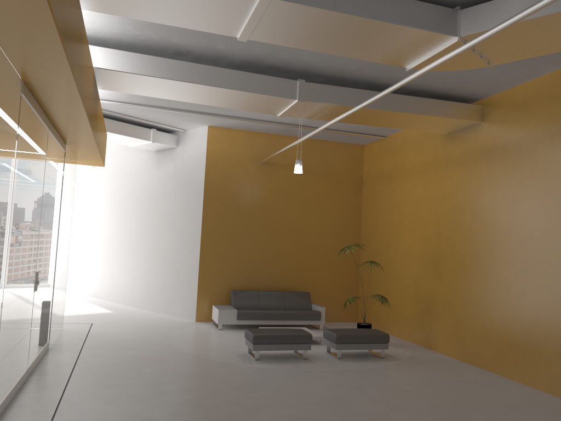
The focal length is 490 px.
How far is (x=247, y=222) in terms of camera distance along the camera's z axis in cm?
1146

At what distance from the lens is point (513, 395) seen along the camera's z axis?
646 cm

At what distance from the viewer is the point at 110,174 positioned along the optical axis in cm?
1423

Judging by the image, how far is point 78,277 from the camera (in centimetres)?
1501

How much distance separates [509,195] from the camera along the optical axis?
24.8ft

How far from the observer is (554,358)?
21.6 ft

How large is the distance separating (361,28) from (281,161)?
6.84 m

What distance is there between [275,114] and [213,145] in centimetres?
348

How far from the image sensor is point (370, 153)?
1217 cm

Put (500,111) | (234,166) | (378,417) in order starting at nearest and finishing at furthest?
(378,417), (500,111), (234,166)

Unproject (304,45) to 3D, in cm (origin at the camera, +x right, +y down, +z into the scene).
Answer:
(27, -188, 554)

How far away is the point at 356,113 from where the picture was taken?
26.0 ft

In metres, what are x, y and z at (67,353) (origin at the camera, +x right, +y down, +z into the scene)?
(-3.27, 2.19, 7.47)

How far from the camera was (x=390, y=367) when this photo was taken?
765 cm

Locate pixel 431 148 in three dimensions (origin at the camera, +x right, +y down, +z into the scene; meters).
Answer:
(3.00, -1.23, 9.67)

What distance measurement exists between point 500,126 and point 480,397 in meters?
4.22

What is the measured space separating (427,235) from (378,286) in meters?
2.21

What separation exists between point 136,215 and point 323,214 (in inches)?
199

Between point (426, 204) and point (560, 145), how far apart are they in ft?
10.5

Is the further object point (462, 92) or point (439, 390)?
point (462, 92)

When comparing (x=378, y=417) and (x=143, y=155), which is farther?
(x=143, y=155)

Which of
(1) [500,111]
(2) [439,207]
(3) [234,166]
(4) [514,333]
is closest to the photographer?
(4) [514,333]

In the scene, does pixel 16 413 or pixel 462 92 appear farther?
pixel 462 92
